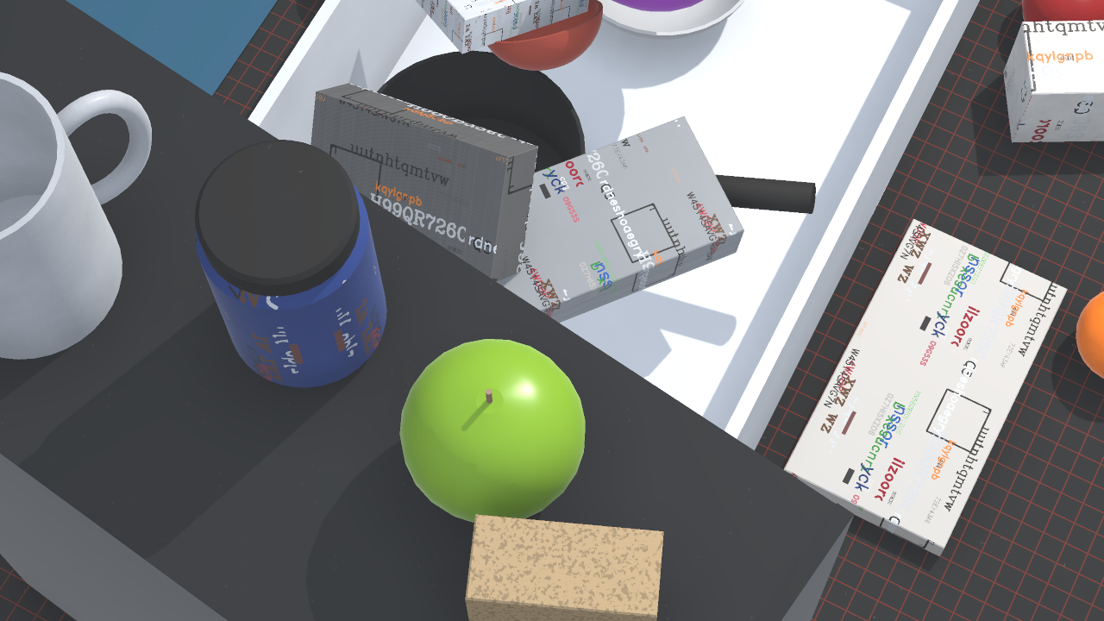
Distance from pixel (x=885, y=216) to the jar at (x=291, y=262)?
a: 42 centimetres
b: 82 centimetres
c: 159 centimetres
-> b
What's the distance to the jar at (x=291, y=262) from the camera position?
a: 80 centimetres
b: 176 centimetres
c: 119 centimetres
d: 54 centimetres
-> a
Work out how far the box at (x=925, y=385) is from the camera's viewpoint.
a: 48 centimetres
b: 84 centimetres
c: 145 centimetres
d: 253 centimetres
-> c
